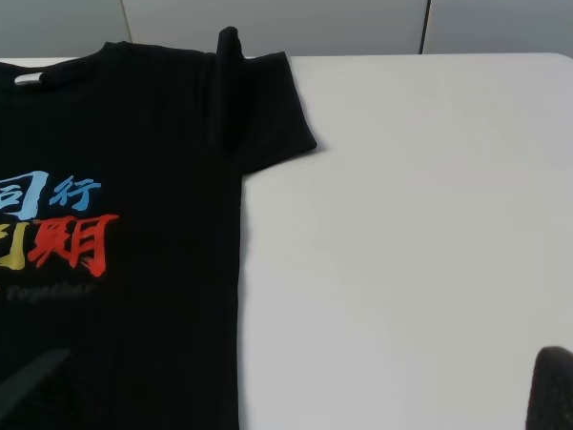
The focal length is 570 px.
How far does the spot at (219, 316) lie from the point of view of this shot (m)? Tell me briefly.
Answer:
Depth: 0.426 metres.
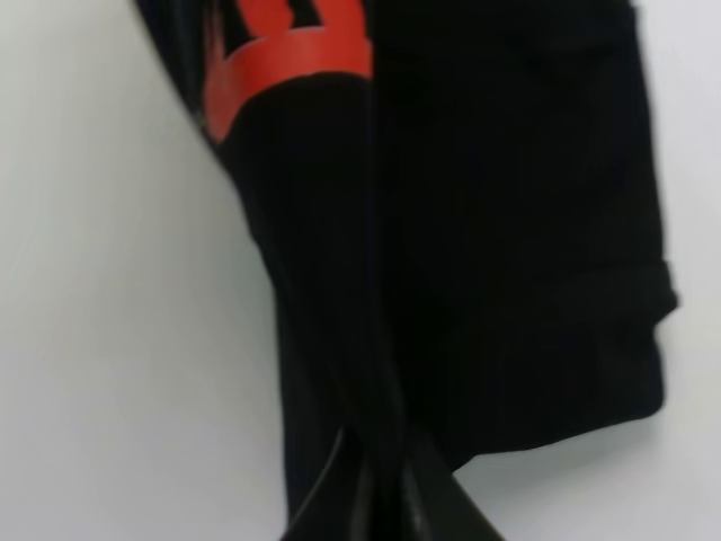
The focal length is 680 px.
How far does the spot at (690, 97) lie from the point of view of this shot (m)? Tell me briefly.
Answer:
Depth: 0.290 metres.
